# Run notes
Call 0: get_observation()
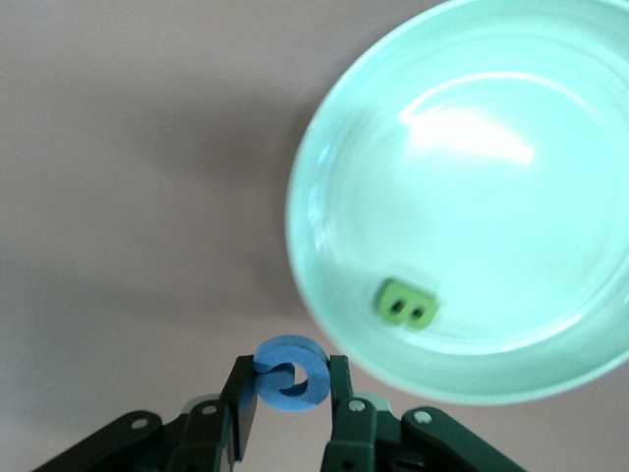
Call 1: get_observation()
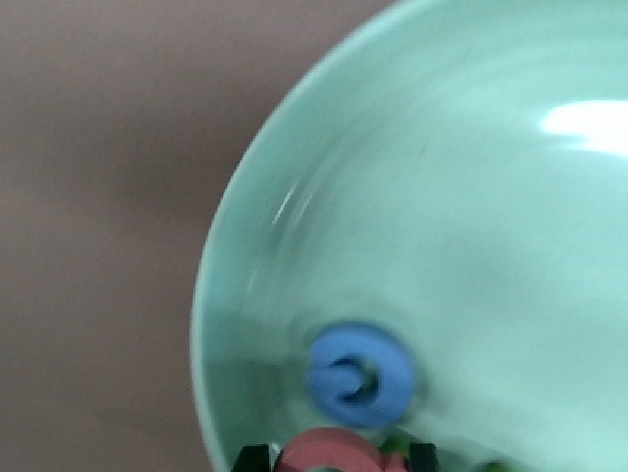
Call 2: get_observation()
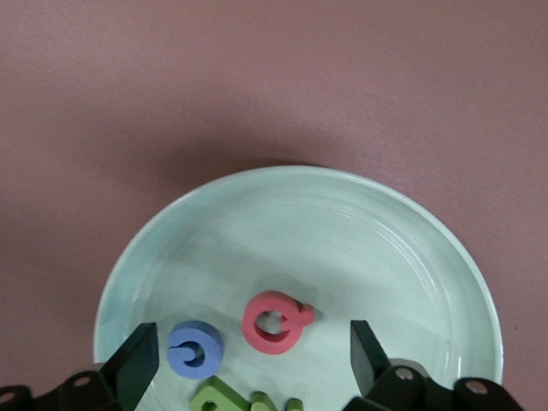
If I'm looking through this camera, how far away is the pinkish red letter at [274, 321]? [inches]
~7.1 inches

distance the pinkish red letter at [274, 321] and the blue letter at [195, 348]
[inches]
~1.8 inches

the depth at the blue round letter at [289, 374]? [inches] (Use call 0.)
~5.9 inches

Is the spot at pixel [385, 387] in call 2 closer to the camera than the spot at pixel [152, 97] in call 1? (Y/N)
Y

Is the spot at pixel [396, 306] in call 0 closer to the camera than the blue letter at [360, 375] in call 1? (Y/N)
N

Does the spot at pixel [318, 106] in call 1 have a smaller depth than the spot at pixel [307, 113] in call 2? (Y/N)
Y

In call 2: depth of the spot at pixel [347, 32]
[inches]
~6.3 inches

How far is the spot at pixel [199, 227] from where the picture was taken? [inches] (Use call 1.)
~6.6 inches

